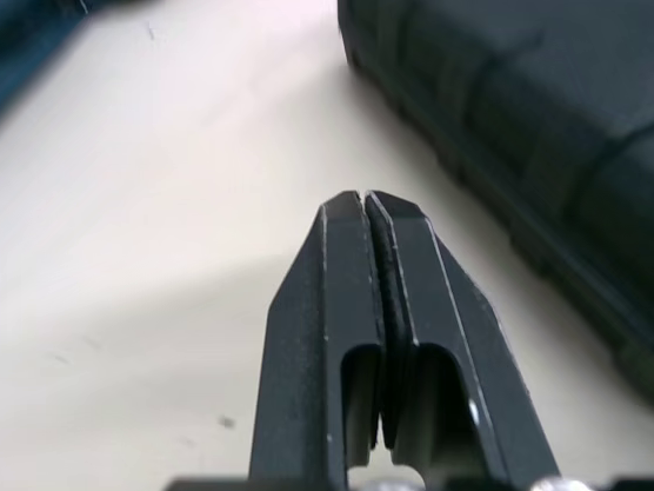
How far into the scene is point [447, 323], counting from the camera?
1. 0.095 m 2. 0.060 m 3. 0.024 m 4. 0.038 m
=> 2
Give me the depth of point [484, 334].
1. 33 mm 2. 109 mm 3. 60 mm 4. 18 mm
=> 3
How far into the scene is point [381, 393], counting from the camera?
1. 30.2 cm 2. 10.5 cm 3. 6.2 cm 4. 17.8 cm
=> 3
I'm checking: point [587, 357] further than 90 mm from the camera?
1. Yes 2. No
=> 1
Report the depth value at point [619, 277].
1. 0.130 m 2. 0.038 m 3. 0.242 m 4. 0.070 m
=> 1
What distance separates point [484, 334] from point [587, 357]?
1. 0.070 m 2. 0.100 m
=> 2
